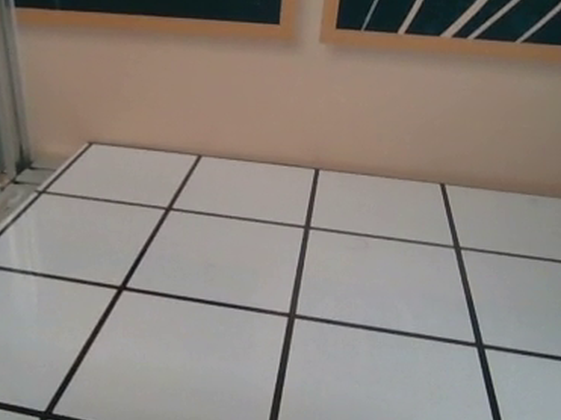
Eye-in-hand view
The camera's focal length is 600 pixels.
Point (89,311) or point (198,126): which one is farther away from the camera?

point (198,126)

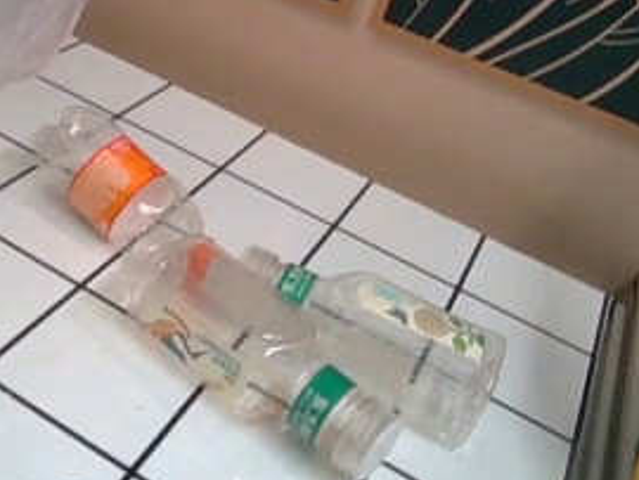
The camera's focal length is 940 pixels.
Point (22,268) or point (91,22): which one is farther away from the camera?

point (91,22)

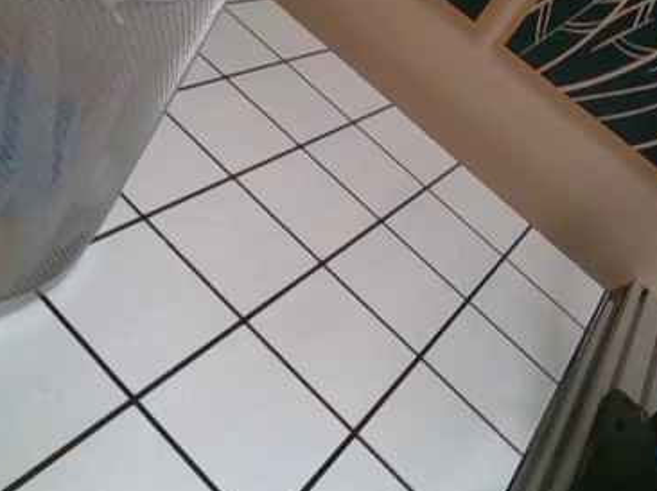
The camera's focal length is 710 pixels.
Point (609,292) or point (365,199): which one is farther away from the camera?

point (609,292)

